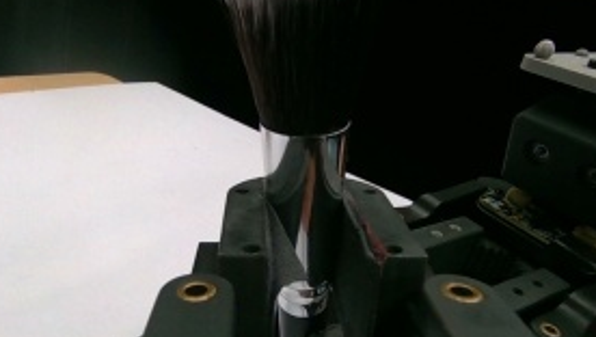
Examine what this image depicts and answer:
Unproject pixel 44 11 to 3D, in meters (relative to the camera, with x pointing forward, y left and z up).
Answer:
(2.048, 1.140, 0.704)

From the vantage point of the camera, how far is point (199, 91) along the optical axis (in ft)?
4.98

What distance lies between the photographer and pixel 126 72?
1.50 metres

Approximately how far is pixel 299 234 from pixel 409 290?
0.078ft

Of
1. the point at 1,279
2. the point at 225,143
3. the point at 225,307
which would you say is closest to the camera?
the point at 225,307

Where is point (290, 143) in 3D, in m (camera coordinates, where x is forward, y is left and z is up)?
(0.087, 0.002, 0.004)

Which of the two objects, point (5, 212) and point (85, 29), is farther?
point (85, 29)

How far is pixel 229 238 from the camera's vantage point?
0.08 meters

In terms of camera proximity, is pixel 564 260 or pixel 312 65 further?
pixel 564 260

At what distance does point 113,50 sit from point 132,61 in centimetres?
6.6

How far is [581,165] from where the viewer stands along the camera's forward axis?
0.16 m

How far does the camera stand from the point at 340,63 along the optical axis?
0.08 metres

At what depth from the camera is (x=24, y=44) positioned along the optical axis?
2.02 metres

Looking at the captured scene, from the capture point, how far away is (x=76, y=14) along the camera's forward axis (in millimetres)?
1367

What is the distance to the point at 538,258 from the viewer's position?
163mm

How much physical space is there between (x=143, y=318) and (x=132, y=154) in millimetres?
215

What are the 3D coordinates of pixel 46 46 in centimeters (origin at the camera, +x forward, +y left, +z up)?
(210.8, 116.8, 56.7)

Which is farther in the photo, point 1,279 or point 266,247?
point 1,279

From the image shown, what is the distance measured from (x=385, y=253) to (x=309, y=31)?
0.04m

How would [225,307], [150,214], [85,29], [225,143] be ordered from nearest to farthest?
[225,307]
[150,214]
[225,143]
[85,29]

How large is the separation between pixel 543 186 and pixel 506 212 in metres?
0.01

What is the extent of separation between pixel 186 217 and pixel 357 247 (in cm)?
29.2

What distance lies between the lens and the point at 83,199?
0.33 m
